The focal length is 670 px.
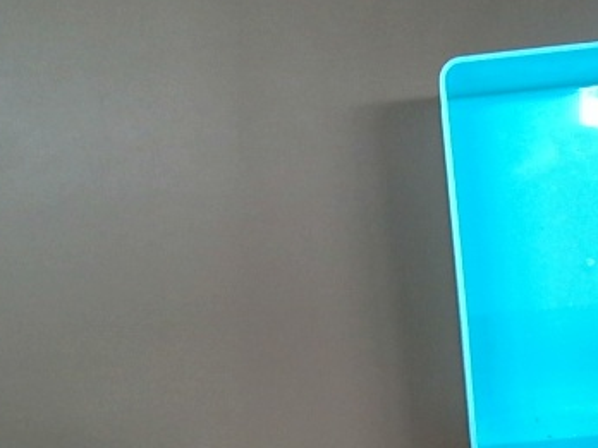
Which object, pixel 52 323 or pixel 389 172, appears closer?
pixel 389 172

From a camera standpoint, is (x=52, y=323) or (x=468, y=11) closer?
(x=468, y=11)

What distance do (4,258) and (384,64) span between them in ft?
1.186

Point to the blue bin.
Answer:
[464,265]

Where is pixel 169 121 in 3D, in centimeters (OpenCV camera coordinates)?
(-10.6, -8.4, 57.4)

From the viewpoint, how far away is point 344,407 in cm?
56.0

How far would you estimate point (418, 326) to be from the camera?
0.551 metres

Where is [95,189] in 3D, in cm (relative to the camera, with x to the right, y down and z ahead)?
(-17.0, -2.7, 58.3)

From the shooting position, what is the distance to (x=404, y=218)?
55.2 cm

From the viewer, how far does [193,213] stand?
57.3 centimetres

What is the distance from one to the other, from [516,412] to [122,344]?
34.4 centimetres

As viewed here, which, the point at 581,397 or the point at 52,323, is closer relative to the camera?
the point at 581,397

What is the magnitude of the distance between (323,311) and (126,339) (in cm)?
17.2

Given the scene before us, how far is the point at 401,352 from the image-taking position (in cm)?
55.3

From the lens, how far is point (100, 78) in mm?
581

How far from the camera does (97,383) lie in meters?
0.585

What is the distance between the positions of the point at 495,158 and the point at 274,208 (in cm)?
18.8

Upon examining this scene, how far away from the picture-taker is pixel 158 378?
0.578 metres
